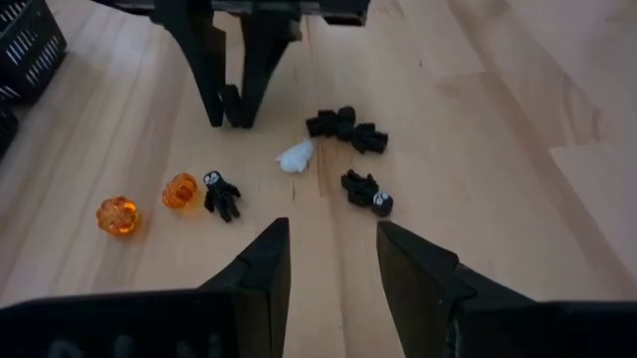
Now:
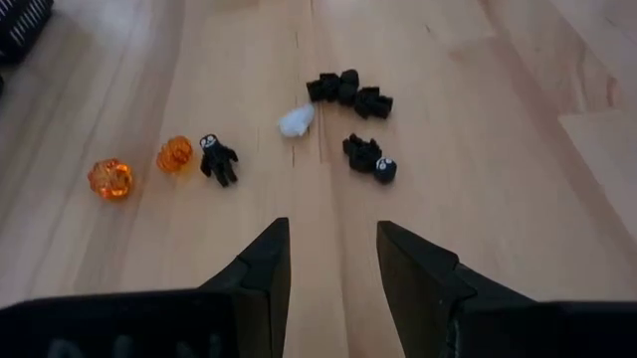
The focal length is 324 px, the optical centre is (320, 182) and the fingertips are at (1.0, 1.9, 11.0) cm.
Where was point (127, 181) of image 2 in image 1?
[134, 218]
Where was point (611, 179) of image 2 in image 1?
[601, 210]
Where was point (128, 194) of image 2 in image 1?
[135, 231]
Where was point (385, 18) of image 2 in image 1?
[380, 54]
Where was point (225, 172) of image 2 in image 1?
[228, 208]
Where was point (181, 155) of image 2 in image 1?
[186, 192]
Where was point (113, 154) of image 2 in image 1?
[121, 193]
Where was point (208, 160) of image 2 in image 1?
[212, 197]
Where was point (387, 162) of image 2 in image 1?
[384, 197]
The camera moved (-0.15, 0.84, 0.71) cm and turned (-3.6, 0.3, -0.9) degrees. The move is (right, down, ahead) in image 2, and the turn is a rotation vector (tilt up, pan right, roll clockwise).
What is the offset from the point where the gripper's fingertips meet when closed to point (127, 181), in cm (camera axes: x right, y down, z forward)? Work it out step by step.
Same point in image 1: (134, 218)
Lens distortion: small
With the camera's turn undone = (134, 218) rotated by (3.6, -0.3, 0.9) degrees = (132, 195)
Disparity in y = 195 - 181 = 14 px
Pixels from centre = 195 - 182 = 13 px
Depth = (focal length * move down - pixels from centre * move ahead) / disparity = (324 * 0.84 - 13 * 0.71) / 14 = (272.16 - 9.23) / 14 = 262.93 / 14 = 18.8 cm
Right of the camera: about -11.4 cm
Down from the camera: about -0.1 cm
Offset = (right, down, depth) - fingertips = (-11.4, -0.1, 18.8) - (1.0, 1.9, 11.0) = (-12.4, -2.0, 7.8) cm
Between the fingers? no
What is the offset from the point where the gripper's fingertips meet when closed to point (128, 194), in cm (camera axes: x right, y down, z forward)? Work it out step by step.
Same point in image 1: (135, 231)
Lens distortion: small
With the camera's turn undone = (135, 231) rotated by (3.6, -0.3, 0.9) degrees = (134, 208)
Disparity in y = 208 - 194 = 14 px
Pixels from centre = 208 - 182 = 26 px
Depth = (focal length * move down - pixels from centre * move ahead) / disparity = (324 * 0.84 - 26 * 0.71) / 14 = (272.16 - 18.46) / 14 = 253.7 / 14 = 18.1 cm
Right of the camera: about -10.9 cm
Down from the camera: about 0.7 cm
Offset = (right, down, depth) - fingertips = (-10.9, 0.7, 18.1) - (1.0, 1.9, 11.0) = (-11.9, -1.2, 7.1) cm
Between the fingers? no
